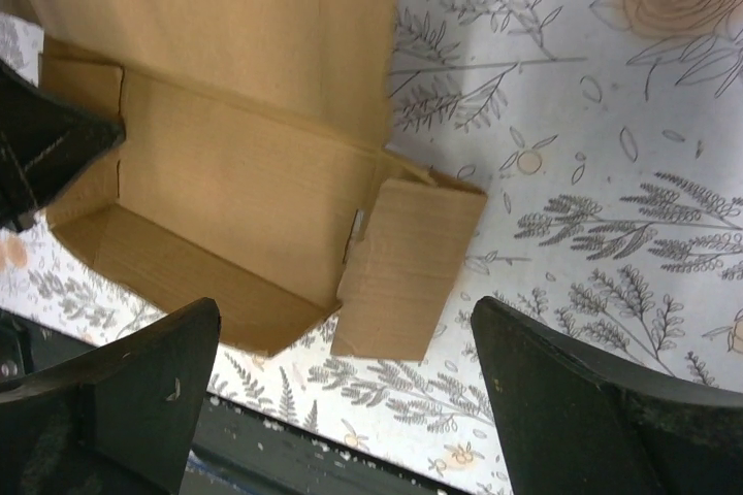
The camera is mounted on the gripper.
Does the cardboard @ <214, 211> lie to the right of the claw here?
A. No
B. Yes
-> A
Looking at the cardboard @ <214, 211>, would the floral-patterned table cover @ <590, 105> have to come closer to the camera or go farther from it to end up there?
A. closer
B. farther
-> B
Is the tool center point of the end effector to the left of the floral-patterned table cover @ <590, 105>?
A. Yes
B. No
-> A
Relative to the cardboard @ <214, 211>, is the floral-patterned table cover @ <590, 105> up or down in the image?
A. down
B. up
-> B
